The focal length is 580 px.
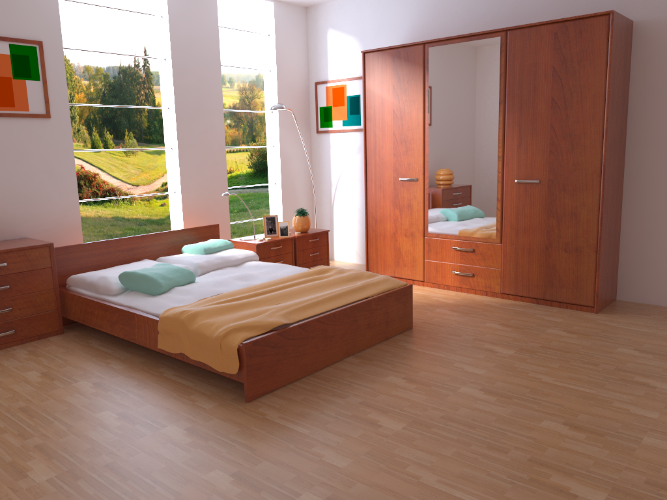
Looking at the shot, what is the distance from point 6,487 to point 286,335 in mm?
1313

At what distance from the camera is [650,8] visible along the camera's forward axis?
3.92m

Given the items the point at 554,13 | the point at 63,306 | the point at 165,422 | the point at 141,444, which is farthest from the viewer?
the point at 554,13

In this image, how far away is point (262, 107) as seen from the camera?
297 inches

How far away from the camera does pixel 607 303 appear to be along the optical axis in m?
4.17

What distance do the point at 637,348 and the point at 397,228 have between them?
2.19 m

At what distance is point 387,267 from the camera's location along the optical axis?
513cm

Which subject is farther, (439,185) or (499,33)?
(439,185)

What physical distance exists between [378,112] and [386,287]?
6.36 feet

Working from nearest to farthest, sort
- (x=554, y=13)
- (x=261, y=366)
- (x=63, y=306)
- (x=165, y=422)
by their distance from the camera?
(x=165, y=422) → (x=261, y=366) → (x=63, y=306) → (x=554, y=13)

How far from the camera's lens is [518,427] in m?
2.44

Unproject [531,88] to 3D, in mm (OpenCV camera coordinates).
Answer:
(1392, -1135, 4066)

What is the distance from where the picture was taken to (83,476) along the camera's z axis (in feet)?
7.05

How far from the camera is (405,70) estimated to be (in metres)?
4.70

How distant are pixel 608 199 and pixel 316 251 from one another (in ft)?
8.10

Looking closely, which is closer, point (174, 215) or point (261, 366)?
point (261, 366)

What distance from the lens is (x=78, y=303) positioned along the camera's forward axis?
3.76 metres

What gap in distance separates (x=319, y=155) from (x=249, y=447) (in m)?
4.14

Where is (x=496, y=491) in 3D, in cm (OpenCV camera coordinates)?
(56, 83, 199)

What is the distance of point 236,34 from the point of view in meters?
7.26

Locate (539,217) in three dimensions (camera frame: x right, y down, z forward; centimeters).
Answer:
(149, -24, 416)

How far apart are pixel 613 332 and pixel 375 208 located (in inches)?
87.6
